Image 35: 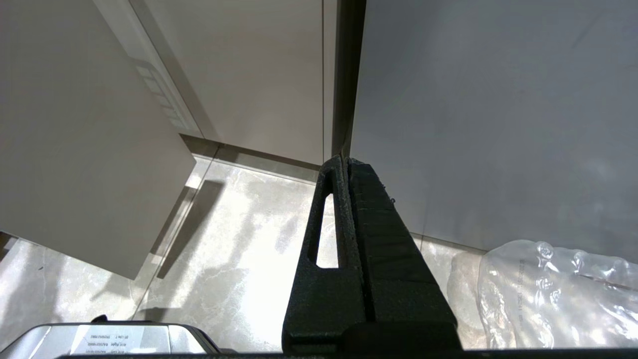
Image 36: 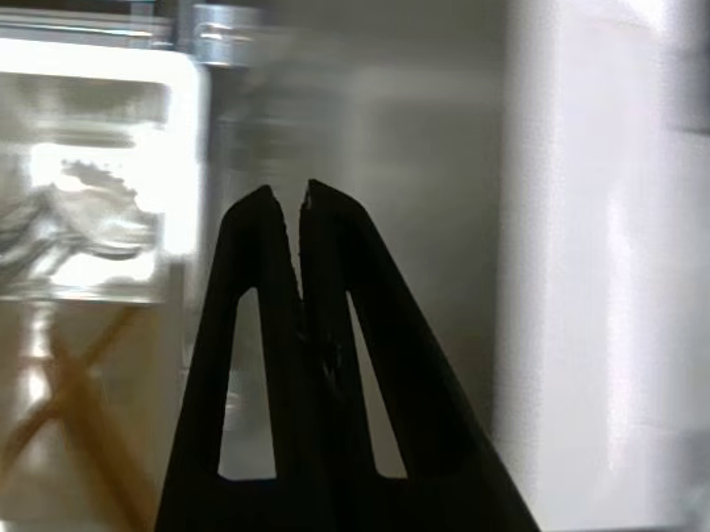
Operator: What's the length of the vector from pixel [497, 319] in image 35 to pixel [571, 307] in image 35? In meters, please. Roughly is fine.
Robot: 0.13 m
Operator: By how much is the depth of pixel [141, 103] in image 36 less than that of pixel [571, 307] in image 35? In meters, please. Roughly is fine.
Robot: 0.29 m
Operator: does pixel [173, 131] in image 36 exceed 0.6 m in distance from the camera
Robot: no
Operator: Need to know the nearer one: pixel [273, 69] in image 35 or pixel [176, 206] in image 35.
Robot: pixel [273, 69] in image 35
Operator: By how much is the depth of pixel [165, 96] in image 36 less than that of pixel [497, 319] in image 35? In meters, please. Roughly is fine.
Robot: 0.37 m
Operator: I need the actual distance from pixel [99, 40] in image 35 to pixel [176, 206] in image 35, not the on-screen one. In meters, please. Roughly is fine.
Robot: 0.48 m
